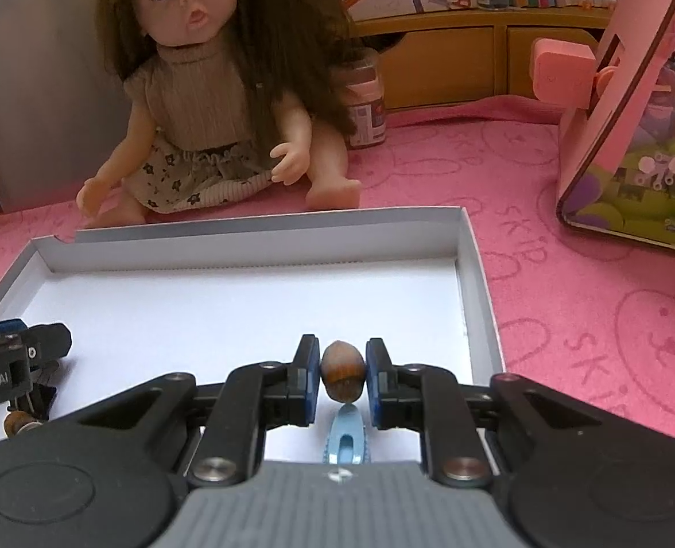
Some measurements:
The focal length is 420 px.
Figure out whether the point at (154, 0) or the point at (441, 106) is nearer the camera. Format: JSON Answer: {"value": "point at (154, 0)"}
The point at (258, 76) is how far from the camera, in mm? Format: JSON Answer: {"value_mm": 262}
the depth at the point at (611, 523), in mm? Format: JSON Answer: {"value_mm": 40}
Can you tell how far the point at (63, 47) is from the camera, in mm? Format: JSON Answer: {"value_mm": 302}
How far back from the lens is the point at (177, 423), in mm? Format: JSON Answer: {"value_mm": 76}
